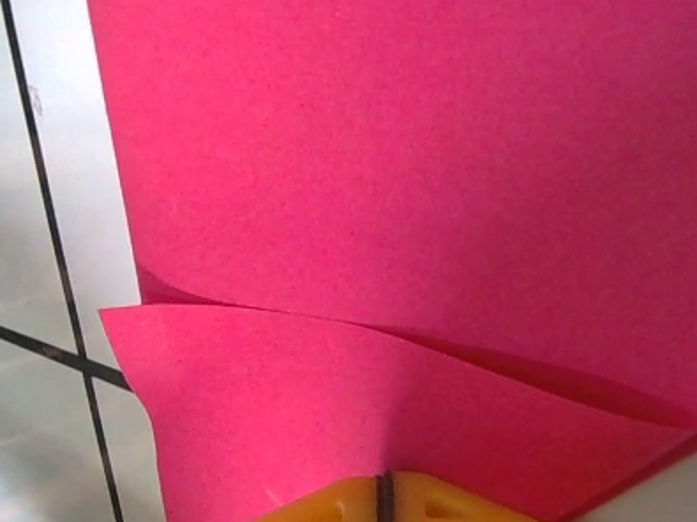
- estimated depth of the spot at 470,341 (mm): 79
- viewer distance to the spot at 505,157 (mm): 70
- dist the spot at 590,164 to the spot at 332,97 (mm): 33
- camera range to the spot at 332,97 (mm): 84
